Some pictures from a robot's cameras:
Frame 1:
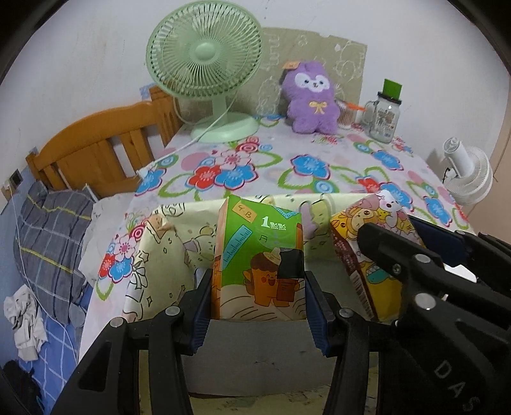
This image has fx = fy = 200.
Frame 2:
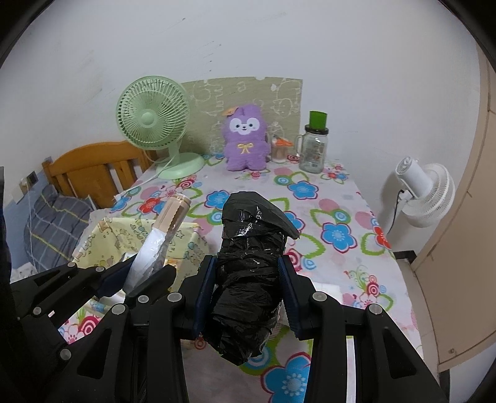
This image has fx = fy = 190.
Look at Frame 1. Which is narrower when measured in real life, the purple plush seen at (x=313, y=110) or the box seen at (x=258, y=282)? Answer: the box
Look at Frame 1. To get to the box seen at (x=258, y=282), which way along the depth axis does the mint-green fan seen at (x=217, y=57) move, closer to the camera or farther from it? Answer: closer
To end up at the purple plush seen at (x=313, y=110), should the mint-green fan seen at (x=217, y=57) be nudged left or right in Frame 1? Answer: right
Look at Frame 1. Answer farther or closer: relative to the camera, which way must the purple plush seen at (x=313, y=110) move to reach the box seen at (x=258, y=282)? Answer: closer
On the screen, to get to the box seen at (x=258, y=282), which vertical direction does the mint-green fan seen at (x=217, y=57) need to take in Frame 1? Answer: down
